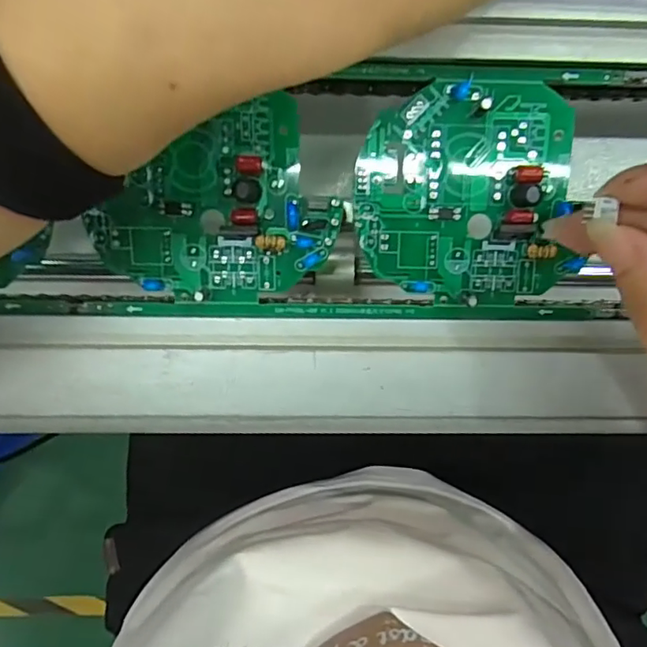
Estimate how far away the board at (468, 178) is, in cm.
21.4
